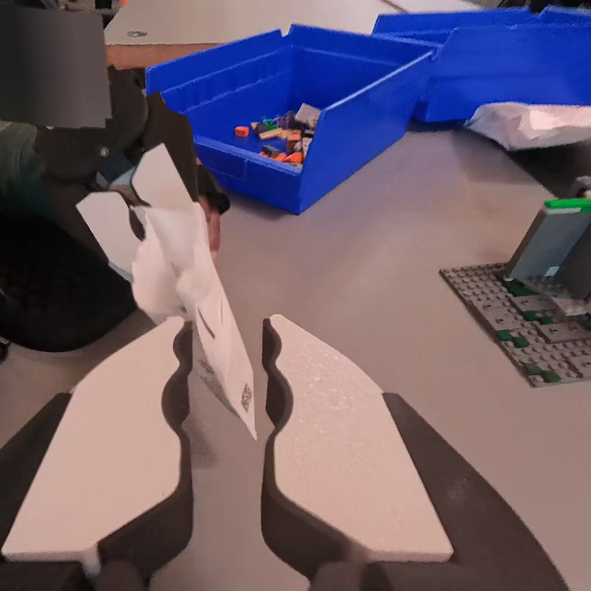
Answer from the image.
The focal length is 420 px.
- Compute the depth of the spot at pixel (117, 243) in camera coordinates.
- approximately 22.8 centimeters
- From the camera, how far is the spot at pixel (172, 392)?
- approximately 9.1 centimeters
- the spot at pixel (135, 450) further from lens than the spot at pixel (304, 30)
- no
